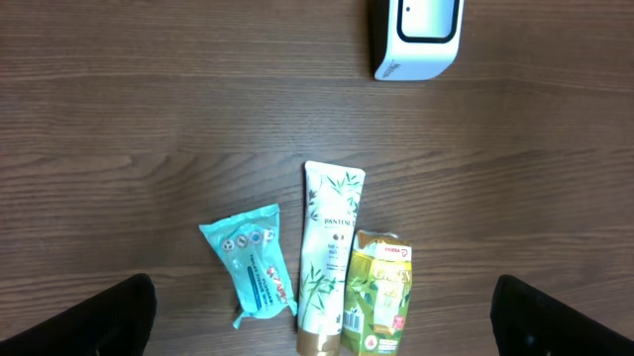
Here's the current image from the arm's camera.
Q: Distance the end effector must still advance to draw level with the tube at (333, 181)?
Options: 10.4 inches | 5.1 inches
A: 10.4 inches
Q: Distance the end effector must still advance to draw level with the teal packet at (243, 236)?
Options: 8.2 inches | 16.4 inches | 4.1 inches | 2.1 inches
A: 8.2 inches
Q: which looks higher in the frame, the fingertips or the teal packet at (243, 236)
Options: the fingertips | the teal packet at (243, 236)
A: the teal packet at (243, 236)
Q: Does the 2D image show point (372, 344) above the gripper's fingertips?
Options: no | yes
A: no
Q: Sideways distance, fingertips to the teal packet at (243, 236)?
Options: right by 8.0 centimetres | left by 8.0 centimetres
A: left by 8.0 centimetres
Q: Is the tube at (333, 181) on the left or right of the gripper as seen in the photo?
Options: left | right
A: right
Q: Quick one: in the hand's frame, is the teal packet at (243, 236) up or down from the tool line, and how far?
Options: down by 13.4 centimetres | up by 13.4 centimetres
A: down by 13.4 centimetres
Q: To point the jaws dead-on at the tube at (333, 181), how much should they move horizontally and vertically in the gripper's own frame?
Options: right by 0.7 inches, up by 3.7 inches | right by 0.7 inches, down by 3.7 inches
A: right by 0.7 inches, down by 3.7 inches
